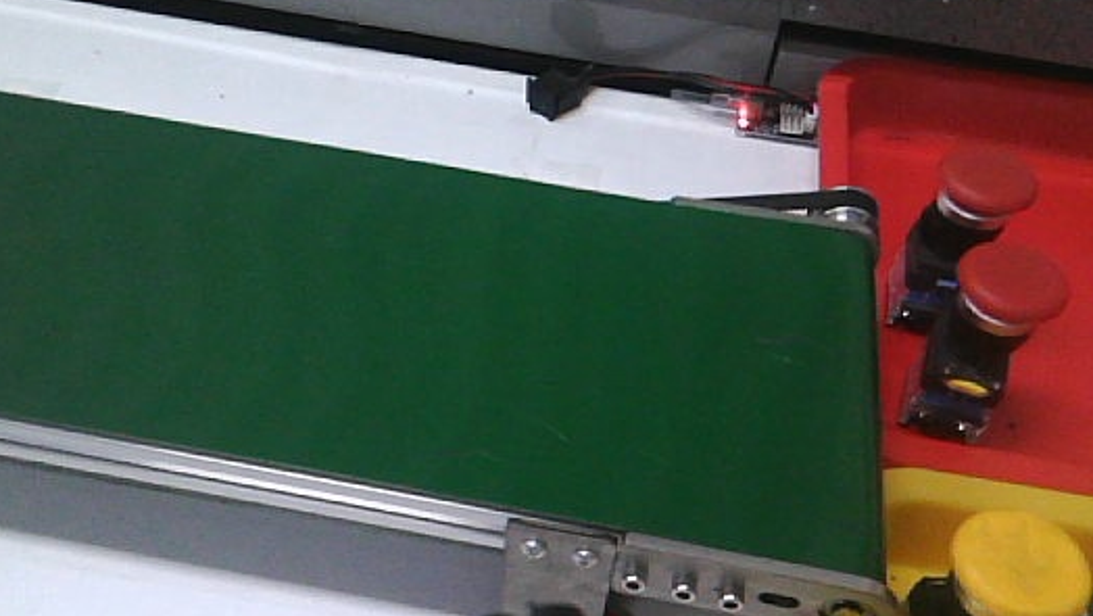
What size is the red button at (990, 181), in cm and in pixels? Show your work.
Physical size ≈ 3.4 cm
Opposite edges: (943, 181), (1035, 181)
Apparent size = 1035 - 943 = 92 px
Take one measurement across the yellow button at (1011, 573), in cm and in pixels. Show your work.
Physical size ≈ 3.7 cm
Opposite edges: (954, 573), (1089, 573)
Apparent size = 1089 - 954 = 135 px
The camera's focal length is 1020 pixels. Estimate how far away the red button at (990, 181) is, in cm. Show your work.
Depth = focal length × physical size / apparent size = 1020 × 3.4 / 92 = 37.7 cm
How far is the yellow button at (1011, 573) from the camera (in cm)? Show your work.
Depth = focal length × physical size / apparent size = 1020 × 3.7 / 135 = 28.0 cm
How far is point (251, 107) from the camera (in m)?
0.528
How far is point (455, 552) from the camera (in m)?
0.338
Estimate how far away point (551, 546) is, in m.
0.306
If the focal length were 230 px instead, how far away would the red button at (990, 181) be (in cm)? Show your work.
Depth = focal length × physical size / apparent size = 230 × 3.4 / 92 = 8.5 cm
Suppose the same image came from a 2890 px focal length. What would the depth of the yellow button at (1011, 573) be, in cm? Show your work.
Depth = focal length × physical size / apparent size = 2890 × 3.7 / 135 = 79.2 cm
